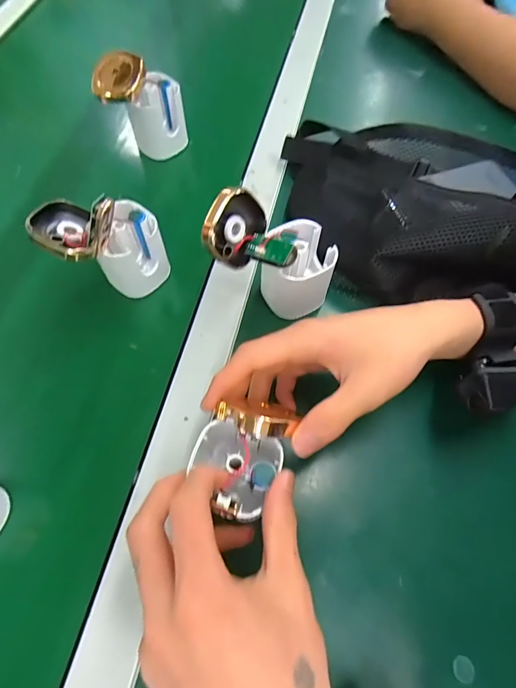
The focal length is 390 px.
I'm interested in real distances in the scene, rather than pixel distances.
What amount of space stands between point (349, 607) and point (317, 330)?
0.637 feet

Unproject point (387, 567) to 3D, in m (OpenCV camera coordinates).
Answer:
(0.095, 0.164, 0.287)

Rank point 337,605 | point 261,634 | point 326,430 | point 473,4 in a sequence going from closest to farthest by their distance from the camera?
point 261,634 → point 326,430 → point 337,605 → point 473,4

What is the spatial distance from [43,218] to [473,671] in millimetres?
436

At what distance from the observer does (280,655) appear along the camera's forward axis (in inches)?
6.57

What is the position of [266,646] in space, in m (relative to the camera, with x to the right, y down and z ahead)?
(0.004, 0.129, 0.167)

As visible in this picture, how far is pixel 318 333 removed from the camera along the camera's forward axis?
247mm

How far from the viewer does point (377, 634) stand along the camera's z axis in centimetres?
26.1

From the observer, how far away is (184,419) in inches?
12.39

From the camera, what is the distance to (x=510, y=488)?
0.981 ft

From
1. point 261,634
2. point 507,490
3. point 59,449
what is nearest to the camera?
point 261,634

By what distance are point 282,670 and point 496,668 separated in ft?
0.59

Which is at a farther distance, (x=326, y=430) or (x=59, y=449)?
(x=59, y=449)

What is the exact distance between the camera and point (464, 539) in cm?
29.3

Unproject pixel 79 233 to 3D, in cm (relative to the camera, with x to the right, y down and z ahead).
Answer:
(-14.2, -8.8, 31.1)

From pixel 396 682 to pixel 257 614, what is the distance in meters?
0.14

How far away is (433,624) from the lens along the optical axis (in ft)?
0.87

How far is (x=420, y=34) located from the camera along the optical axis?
55.2 centimetres

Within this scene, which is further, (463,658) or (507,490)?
(507,490)

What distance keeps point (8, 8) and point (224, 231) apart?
692 mm

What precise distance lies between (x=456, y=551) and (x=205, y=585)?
0.21 metres

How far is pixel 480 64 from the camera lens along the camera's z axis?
0.53 m
